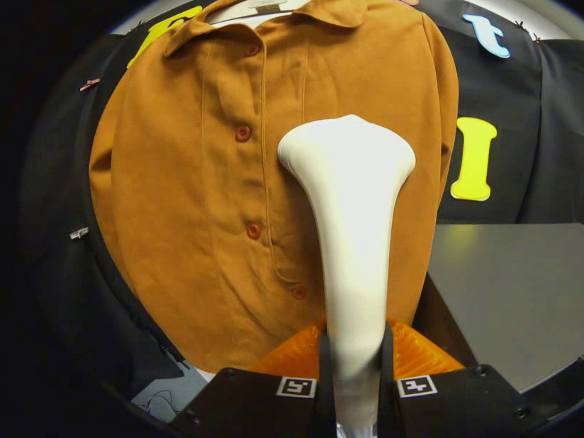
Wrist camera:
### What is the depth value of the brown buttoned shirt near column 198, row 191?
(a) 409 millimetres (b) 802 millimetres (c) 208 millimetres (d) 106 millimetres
(c) 208 millimetres

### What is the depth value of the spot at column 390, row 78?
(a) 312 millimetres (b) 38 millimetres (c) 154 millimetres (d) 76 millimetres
(c) 154 millimetres

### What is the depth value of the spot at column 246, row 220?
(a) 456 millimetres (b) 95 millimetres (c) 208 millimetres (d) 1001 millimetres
(c) 208 millimetres

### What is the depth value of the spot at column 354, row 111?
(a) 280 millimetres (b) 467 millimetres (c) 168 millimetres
(c) 168 millimetres

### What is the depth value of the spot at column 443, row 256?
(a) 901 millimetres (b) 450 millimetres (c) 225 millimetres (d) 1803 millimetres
(c) 225 millimetres

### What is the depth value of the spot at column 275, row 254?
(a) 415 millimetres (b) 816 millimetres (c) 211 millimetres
(c) 211 millimetres

